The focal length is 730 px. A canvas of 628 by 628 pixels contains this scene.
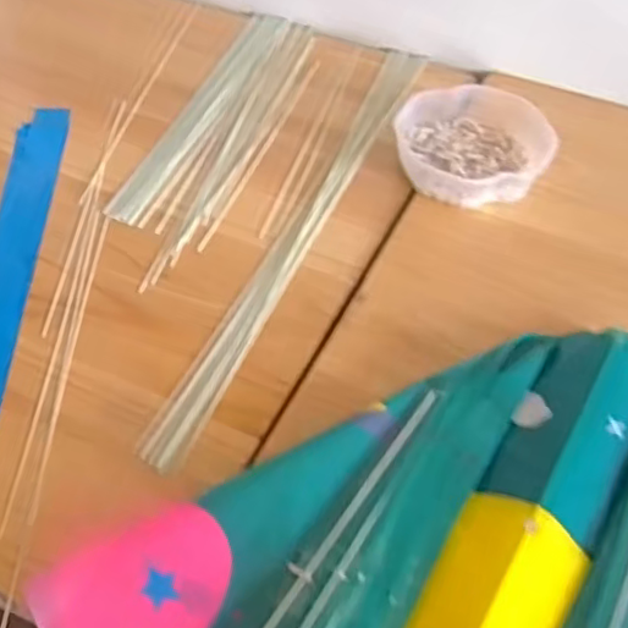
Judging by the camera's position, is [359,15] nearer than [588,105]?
No

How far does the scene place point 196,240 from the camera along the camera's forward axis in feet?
2.364

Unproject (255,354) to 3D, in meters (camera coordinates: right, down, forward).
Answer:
(-0.052, 0.036, 0.630)

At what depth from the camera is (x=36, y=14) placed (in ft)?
3.511

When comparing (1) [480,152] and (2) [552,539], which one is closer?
(2) [552,539]

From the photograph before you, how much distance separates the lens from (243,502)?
1.712ft

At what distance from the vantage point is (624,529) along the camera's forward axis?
53.3 centimetres

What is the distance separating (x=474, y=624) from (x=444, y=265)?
34.1cm

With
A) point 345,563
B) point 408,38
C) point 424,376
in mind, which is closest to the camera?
point 345,563

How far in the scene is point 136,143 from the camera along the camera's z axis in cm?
81.5

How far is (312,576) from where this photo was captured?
19.26 inches

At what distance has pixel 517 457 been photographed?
0.568 m

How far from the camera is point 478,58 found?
1108 mm

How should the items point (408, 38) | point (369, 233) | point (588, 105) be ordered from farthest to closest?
1. point (408, 38)
2. point (588, 105)
3. point (369, 233)

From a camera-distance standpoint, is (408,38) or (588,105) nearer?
(588,105)

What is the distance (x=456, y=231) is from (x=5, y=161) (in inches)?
19.70

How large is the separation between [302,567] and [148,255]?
34.8 cm

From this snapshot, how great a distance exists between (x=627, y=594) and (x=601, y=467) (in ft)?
0.305

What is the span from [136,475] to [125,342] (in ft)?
0.434

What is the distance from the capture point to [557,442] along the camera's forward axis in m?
0.564

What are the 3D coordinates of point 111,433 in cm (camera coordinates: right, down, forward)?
(-16.4, 9.6, 57.2)

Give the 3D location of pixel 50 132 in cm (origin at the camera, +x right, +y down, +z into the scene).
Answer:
(-30.6, -21.0, 81.9)

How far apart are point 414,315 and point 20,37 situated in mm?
789
